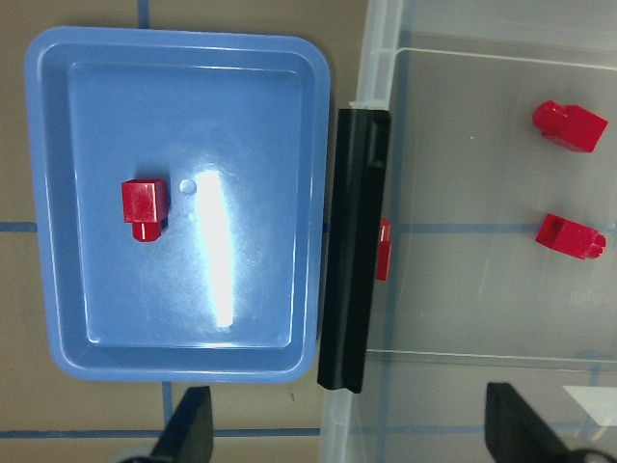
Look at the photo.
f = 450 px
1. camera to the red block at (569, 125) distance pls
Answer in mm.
402 mm.
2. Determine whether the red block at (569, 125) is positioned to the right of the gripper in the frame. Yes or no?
Yes.
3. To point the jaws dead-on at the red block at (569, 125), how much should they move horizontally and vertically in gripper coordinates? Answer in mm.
221 mm to the right and 128 mm up.
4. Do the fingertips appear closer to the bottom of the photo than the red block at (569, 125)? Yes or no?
Yes.
